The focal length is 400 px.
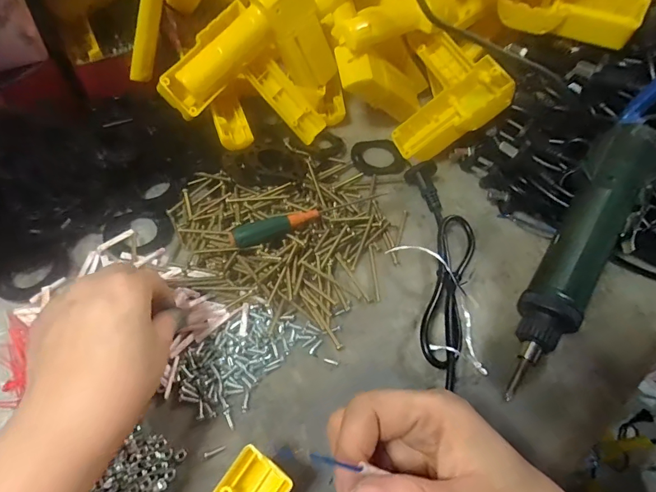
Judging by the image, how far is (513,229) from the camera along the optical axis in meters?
0.395

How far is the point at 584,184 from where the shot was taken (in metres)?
0.346

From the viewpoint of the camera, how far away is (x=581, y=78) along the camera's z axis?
0.383 m

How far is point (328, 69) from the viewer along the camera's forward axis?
0.420 m

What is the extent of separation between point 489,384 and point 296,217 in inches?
7.70

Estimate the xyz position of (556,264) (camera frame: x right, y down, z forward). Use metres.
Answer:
(0.172, 0.014, 0.314)

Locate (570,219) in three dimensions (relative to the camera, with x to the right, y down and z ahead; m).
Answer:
(0.200, -0.022, 0.344)

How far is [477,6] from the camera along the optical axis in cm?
42.9

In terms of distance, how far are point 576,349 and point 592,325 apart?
26 millimetres

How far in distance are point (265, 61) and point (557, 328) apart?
34.8 cm

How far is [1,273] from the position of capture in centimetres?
31.6

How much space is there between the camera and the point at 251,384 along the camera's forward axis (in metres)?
0.287

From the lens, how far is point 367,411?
0.176 m

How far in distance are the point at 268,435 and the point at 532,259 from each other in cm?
27.9

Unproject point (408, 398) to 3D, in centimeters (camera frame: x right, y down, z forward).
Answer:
(3.6, 6.9, 18.3)

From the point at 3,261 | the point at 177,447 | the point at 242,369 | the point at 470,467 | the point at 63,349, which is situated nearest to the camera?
the point at 470,467

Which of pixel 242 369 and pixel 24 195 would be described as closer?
pixel 242 369

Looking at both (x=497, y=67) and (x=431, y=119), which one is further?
(x=431, y=119)

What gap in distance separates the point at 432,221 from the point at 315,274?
0.128 m

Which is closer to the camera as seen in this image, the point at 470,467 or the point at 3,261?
the point at 470,467

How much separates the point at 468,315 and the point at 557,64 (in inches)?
10.56

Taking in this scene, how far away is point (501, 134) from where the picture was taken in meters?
0.403

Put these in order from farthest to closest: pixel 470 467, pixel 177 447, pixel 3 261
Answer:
pixel 3 261
pixel 177 447
pixel 470 467
